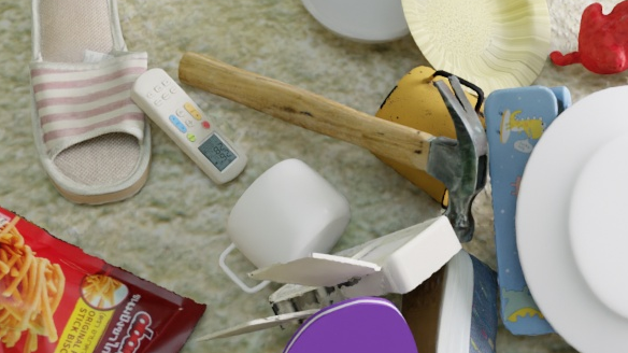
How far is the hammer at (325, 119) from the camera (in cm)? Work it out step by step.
Edge pixels: (183, 54), (474, 220)
Real size parallel to the image plane ≈ 29.8 cm
Size in the image = √((474 − 183)² + (220 − 54)²) = 335 px
Focal length ≈ 990 px
Depth = focal length × real size ÷ size in the image = 990 × 29.8 ÷ 335 = 88.1 cm
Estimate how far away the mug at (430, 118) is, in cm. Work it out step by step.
Edge pixels: (462, 78), (418, 188)
Real size parallel to the image plane ≈ 10.7 cm
Size in the image = √((462 − 418)² + (188 − 78)²) = 118 px
Depth = focal length × real size ÷ size in the image = 990 × 10.7 ÷ 118 = 89.8 cm
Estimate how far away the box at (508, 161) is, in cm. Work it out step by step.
Edge pixels: (530, 86), (530, 335)
Real size parallel to the image plane ≈ 21.6 cm
Size in the image = 335 − 86 = 249 px
Depth = focal length × real size ÷ size in the image = 990 × 21.6 ÷ 249 = 85.9 cm
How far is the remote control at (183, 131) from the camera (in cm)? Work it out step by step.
Edge pixels: (140, 76), (236, 177)
Real size parallel to the image plane ≈ 12.7 cm
Size in the image = √((236 − 140)² + (177 − 76)²) = 139 px
Depth = focal length × real size ÷ size in the image = 990 × 12.7 ÷ 139 = 90.5 cm
